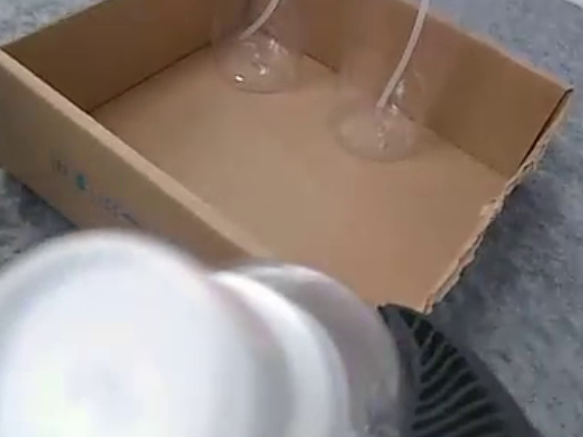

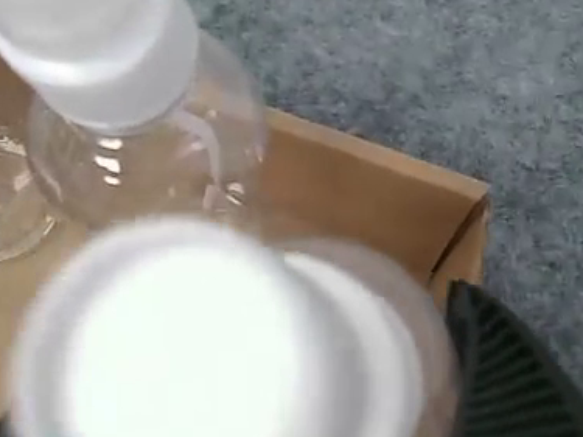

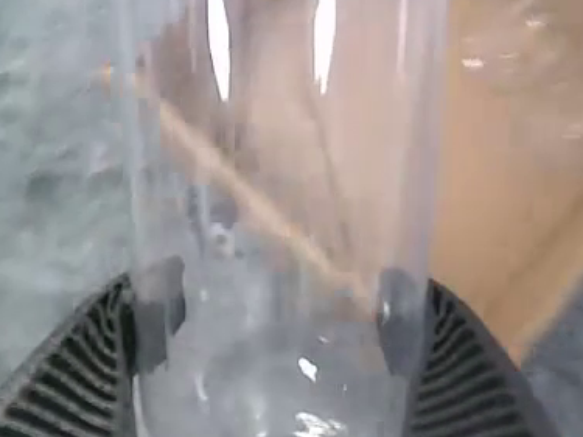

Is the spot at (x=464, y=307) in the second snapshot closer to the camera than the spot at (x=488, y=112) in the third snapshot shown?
yes

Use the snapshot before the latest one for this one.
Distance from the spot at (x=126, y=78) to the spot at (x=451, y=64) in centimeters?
15.7cm

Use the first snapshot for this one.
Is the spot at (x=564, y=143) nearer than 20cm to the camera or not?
no

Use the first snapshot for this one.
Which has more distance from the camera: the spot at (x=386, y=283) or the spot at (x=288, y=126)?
the spot at (x=288, y=126)

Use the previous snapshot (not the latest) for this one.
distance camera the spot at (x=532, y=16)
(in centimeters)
23.2cm

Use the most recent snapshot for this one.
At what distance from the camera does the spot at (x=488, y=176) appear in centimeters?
28.1cm

